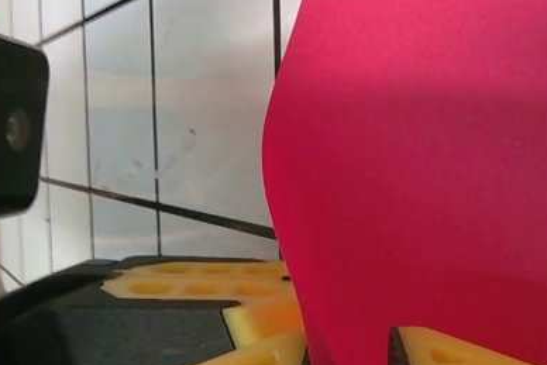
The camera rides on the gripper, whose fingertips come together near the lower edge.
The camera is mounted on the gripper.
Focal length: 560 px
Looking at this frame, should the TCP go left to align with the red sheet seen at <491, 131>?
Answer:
No
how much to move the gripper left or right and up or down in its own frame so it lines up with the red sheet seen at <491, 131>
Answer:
Right 3.0 centimetres, up 2.3 centimetres
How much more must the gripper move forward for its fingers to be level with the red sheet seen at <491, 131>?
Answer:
About 4.1 centimetres
